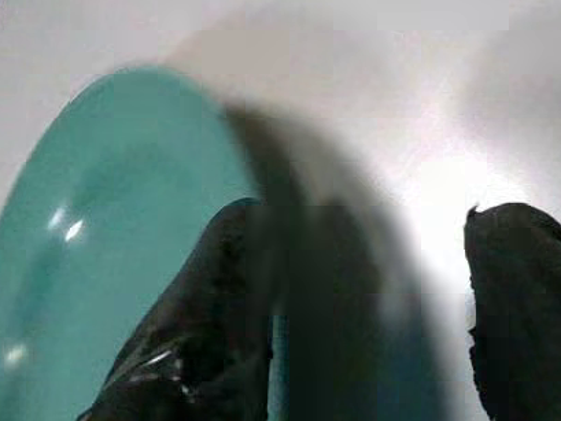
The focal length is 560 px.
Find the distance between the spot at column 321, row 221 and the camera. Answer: About 5.5 in from the camera.
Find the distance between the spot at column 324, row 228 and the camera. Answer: About 5.5 in from the camera.
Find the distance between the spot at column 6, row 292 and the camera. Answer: About 9.9 in from the camera.
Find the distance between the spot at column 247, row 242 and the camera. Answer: About 3.5 in from the camera.
